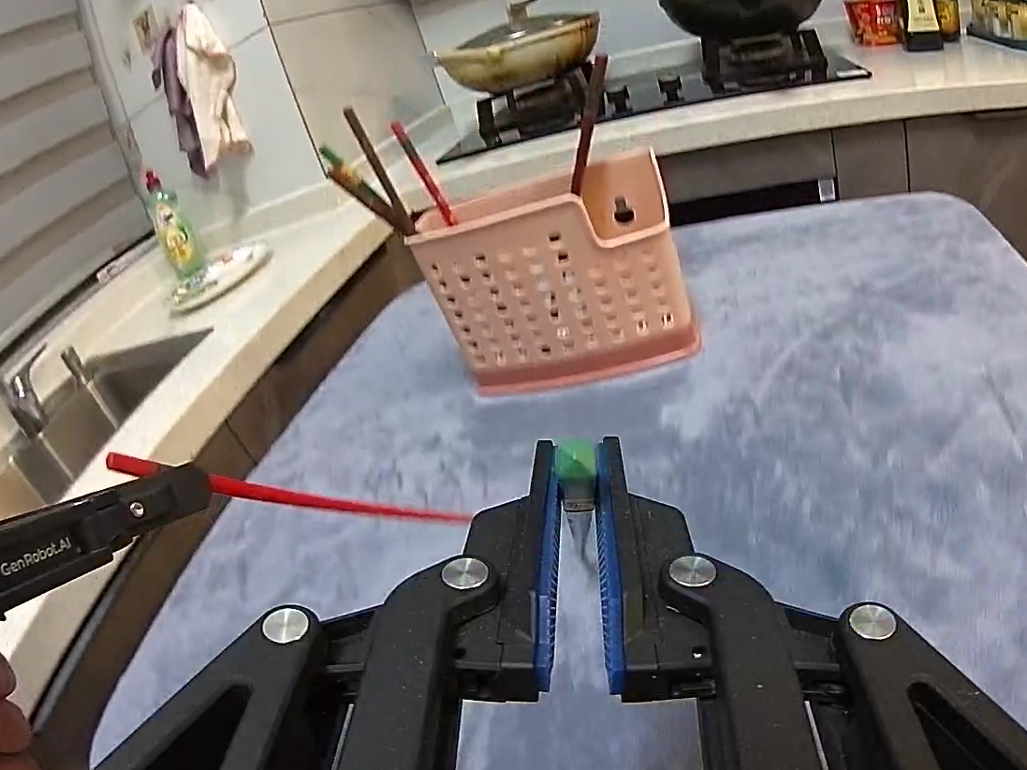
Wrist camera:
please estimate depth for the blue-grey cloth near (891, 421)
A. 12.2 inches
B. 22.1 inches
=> A
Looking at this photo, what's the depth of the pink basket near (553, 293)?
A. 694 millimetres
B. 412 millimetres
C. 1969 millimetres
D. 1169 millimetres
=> B
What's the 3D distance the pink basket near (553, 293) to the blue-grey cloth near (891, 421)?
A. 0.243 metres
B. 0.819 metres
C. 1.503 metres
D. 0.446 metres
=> A
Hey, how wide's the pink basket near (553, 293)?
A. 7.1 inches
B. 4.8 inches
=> A
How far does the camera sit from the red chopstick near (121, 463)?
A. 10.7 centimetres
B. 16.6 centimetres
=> B
